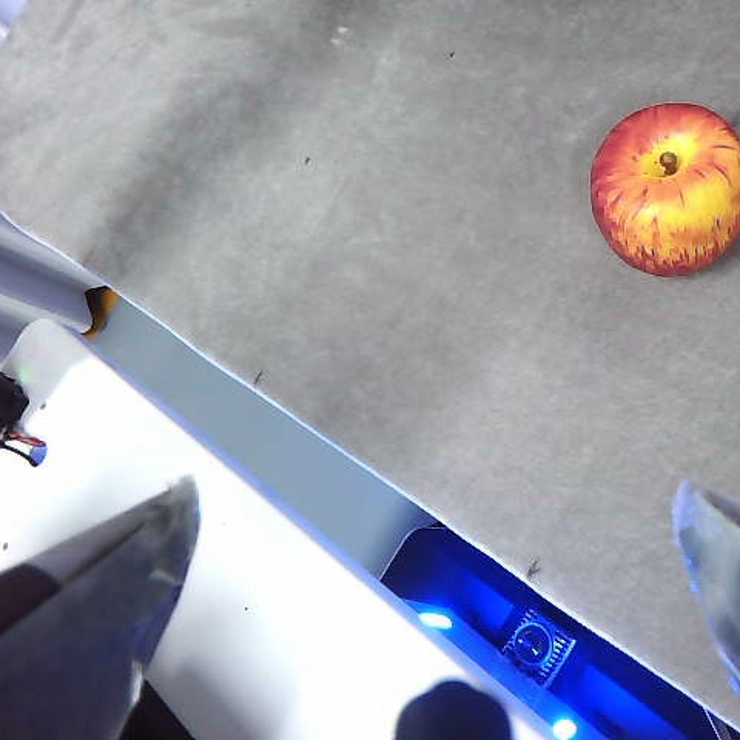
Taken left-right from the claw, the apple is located 10 centimetres to the right.
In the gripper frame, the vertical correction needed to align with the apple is 4 centimetres up.
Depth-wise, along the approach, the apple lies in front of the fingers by 19 centimetres.
